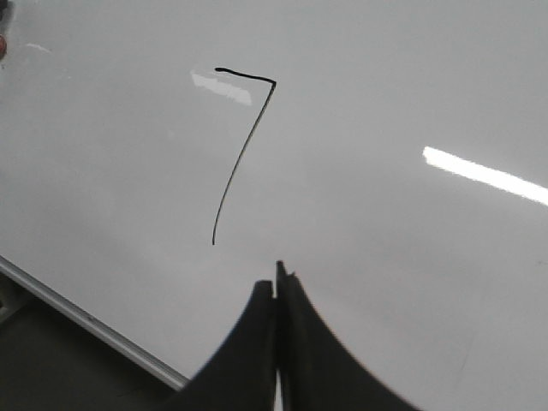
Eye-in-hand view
Query: I'd like the distance from the camera to the point at [348, 177]. In m, please. Answer in JSON.
Result: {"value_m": 0.37}
Query: Which of the point at [153, 215] and the point at [456, 283] is at the greater distance from the camera? Answer in JSON.
Result: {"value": "point at [153, 215]"}
Query: The point at [132, 236]: more than 0.9 metres from the lens or not? Answer in JSON.
Result: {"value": false}
Query: Say the depth of the point at [361, 242]. In m, please. Answer in JSON.
Result: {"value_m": 0.36}
Query: Next, the distance between the point at [456, 283] and the point at [235, 27]. In m, please. Answer in JSON.
Result: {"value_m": 0.30}
Query: So how far away from us is the point at [141, 157] in this picture? In m, please. Answer in JSON.
Result: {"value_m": 0.45}
Query: Checking: how far is the point at [235, 27] from my camera right now? In m, please. Answer in JSON.
Result: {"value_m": 0.41}
